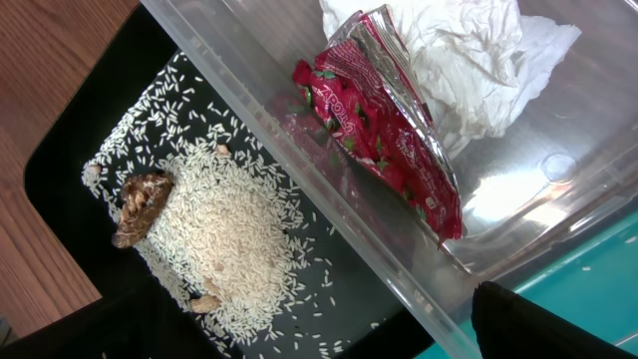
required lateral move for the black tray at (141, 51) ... left
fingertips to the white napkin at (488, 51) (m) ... right 0.086, up 0.059, forward 0.105
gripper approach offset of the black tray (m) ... 0.174
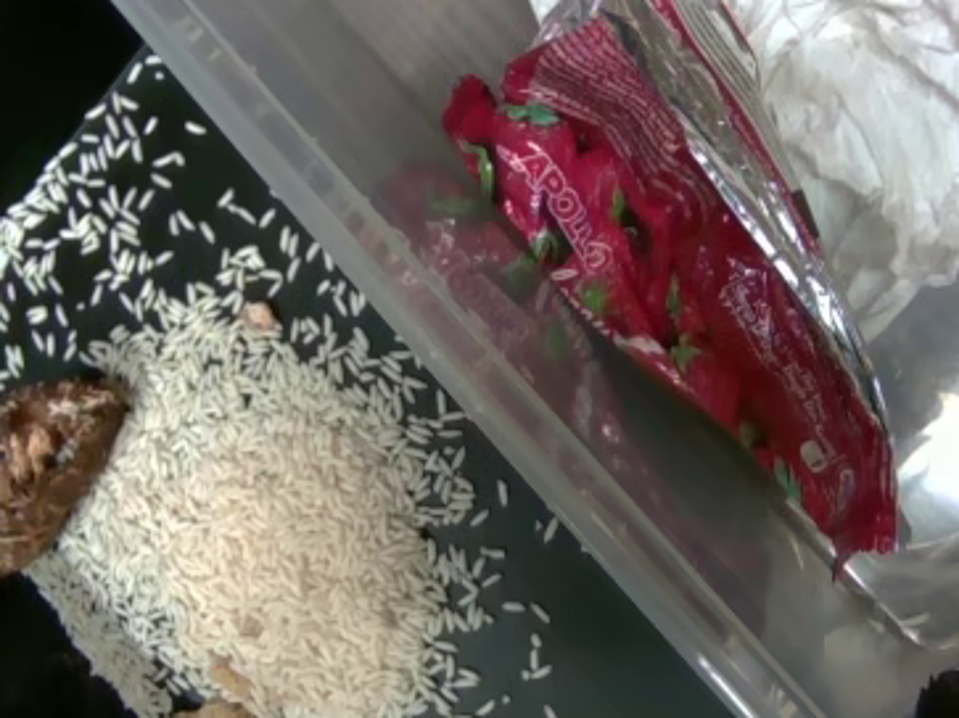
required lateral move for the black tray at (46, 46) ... left
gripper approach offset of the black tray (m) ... 0.171
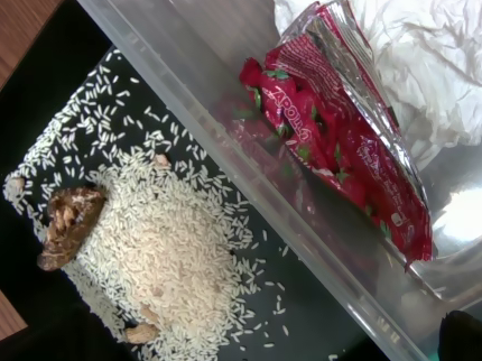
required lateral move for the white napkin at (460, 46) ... right
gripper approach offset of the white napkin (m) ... 0.102
